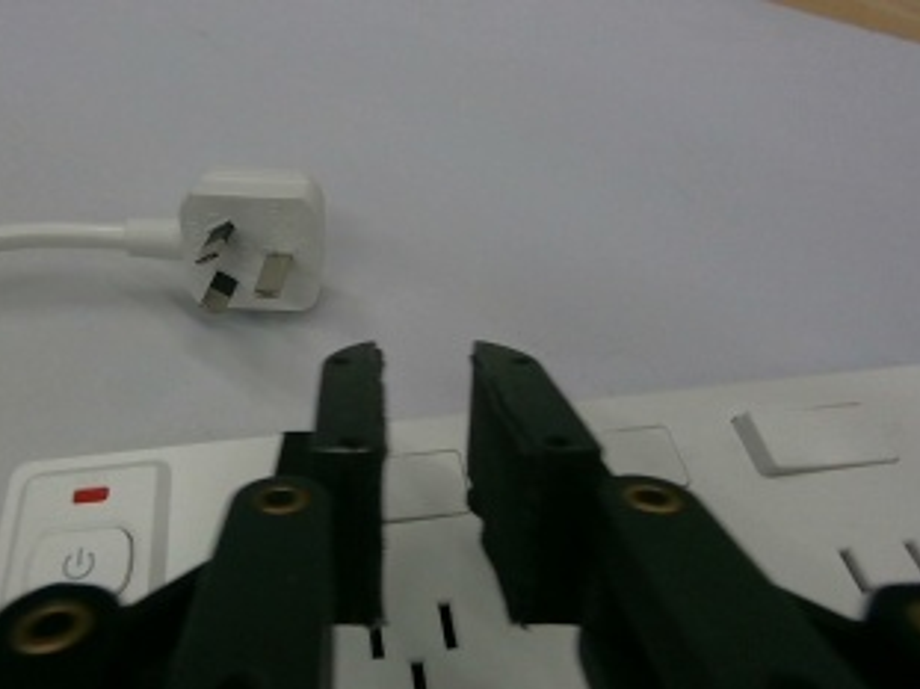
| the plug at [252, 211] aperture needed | 4 cm |
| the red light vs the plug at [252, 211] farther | the plug |
